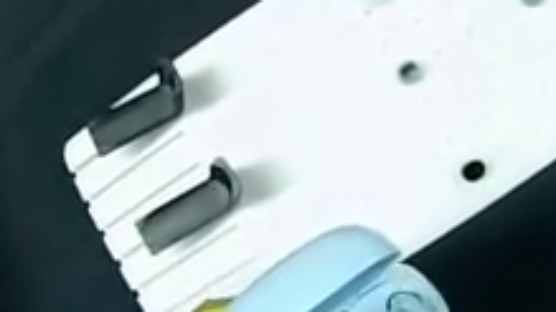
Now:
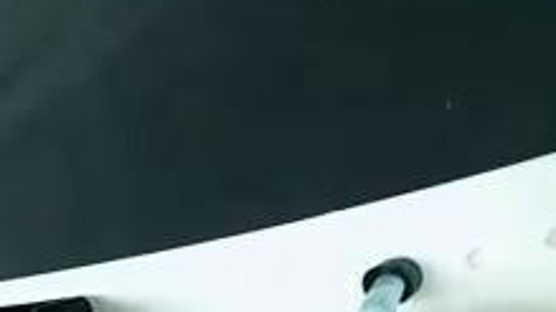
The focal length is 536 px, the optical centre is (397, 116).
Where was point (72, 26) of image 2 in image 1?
out of view
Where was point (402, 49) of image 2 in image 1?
out of view
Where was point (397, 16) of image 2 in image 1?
out of view
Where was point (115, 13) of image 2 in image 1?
out of view
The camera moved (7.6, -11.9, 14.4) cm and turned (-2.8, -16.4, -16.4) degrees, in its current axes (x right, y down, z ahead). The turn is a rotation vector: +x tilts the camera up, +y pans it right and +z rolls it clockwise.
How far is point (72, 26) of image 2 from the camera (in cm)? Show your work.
Same point in image 1: out of view, so can't triangulate
Depth ≈ 18.6 cm
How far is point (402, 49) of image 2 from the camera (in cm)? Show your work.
Same point in image 1: out of view, so can't triangulate
Depth ≈ 14.4 cm
